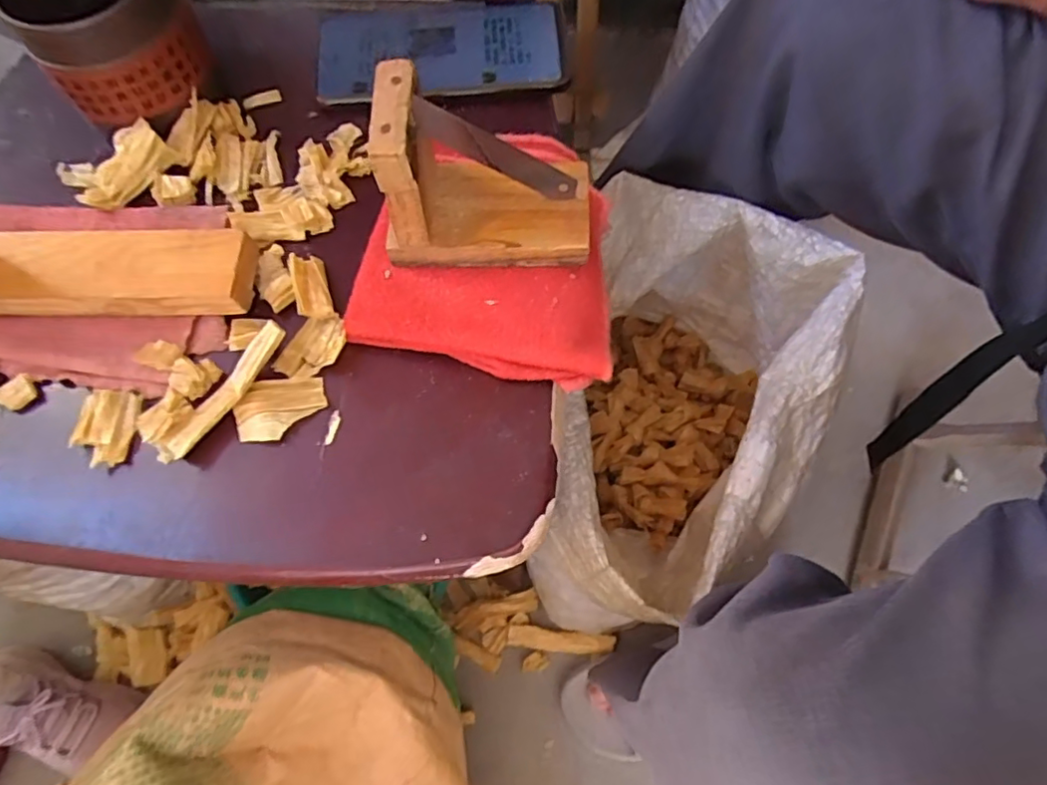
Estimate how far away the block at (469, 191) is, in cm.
31.5
